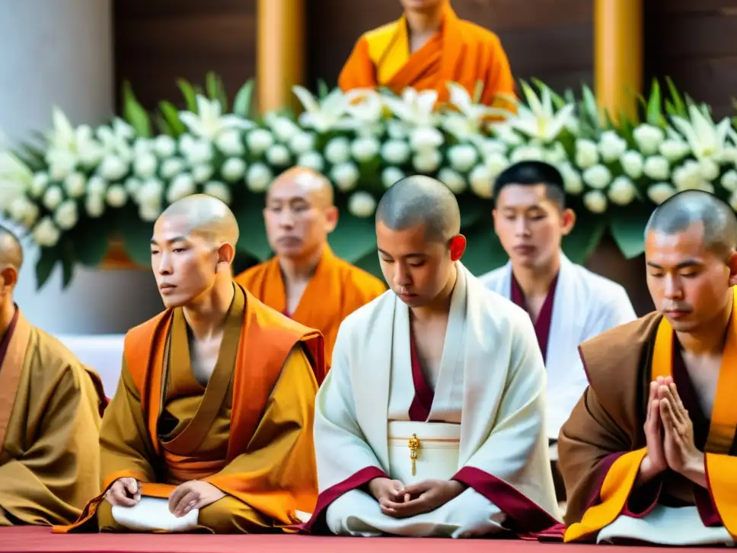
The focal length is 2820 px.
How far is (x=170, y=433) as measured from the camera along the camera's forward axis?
28.0 feet

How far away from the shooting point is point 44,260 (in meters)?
12.2

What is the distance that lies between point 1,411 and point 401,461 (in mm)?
1775

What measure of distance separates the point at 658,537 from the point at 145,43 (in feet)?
28.0

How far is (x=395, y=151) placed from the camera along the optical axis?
35.9 feet

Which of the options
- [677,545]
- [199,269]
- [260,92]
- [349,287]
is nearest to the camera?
[677,545]

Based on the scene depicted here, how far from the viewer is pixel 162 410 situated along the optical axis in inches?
339

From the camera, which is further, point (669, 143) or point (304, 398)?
point (669, 143)

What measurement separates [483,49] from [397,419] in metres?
5.01

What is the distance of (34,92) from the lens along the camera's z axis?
14.0m

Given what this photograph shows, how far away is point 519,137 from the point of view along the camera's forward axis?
11111mm

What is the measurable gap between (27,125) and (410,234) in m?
6.40

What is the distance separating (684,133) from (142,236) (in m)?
2.36

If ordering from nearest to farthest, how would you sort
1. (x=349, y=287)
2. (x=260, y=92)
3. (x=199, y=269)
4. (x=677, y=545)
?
1. (x=677, y=545)
2. (x=199, y=269)
3. (x=349, y=287)
4. (x=260, y=92)

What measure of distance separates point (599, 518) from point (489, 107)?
16.4ft

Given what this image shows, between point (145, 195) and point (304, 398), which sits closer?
point (304, 398)

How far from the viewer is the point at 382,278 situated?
1177cm

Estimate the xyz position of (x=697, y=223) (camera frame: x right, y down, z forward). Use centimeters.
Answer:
(84, -14, 725)

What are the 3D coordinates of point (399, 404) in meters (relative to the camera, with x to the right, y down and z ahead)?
(0.09, 0.37, 8.04)

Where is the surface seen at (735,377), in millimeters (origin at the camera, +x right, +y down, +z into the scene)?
(934, 257, 7196)

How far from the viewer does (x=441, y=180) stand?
10876mm

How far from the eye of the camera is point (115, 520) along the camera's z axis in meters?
8.19

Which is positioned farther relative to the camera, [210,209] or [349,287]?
[349,287]
